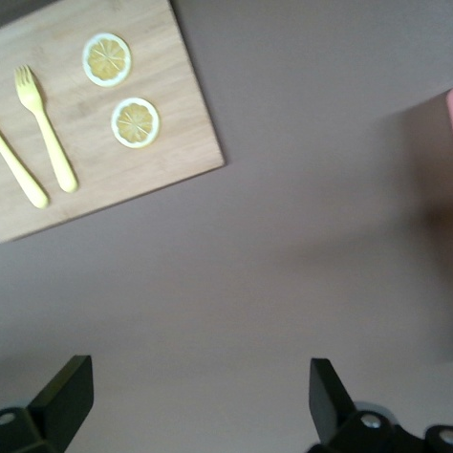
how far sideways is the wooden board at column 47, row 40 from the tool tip 0.204 metres left
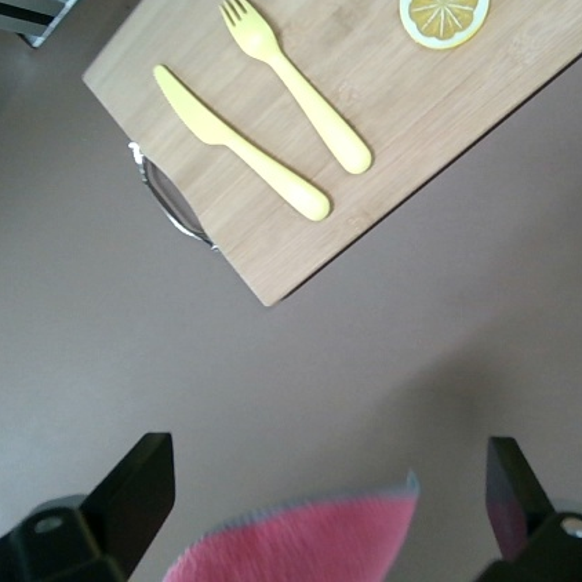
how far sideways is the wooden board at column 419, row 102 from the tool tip 0.047 metres right
